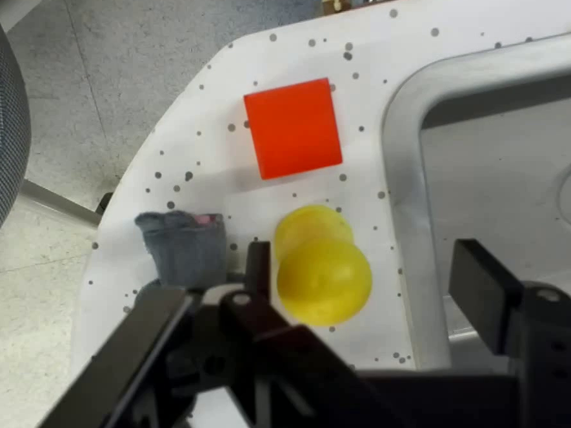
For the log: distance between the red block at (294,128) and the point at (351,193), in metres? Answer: 0.047 m
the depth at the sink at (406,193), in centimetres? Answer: 18.9 cm
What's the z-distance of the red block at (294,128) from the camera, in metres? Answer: 0.157 m
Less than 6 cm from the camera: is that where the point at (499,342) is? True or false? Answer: false
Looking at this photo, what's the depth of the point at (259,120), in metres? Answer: 0.157 m
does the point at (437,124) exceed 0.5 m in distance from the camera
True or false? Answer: false
